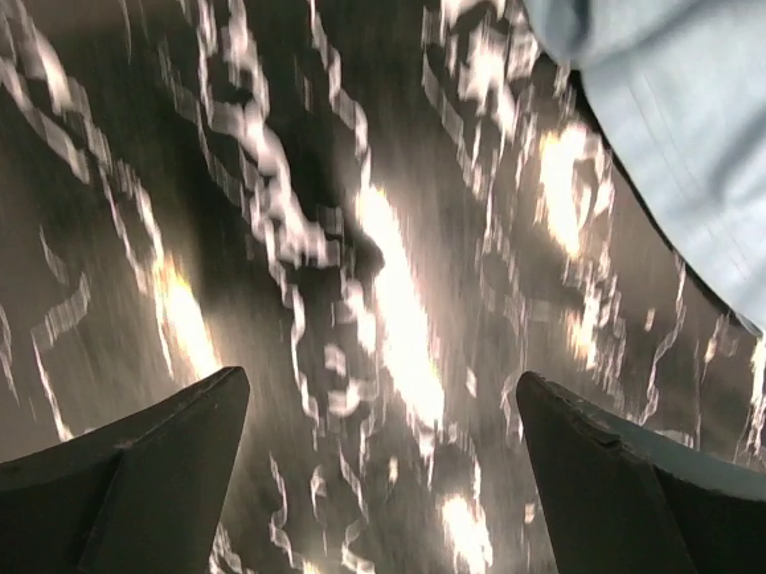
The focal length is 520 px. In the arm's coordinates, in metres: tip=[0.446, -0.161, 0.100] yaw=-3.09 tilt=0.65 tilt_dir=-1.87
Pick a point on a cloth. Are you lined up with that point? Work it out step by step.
Cloth: at (696, 81)
Where the gripper would land, going straight down: (334, 312)
Gap right in the image ≈ 0.163 m
Gap up in the image ≈ 0.103 m
Image right, in the arm's axes = (cos(yaw), sin(yaw)) = (cos(-3.09), sin(-3.09)) = (-0.999, -0.052)
Image up, in the arm's axes = (-sin(yaw), cos(yaw)) = (0.052, -0.999)
Move = gap right × image right + gap up × image up = 0.163 × (-0.999, -0.052) + 0.103 × (0.052, -0.999) = (-0.157, -0.111) m
Goal = tip + move = (0.446, -0.161) + (-0.157, -0.111) = (0.289, -0.272) m
Distance to move = √((-0.157)² + (-0.111)²) = 0.192 m
Lined up (within 0.02 m)? 0.192 ≥ 0.02, so no
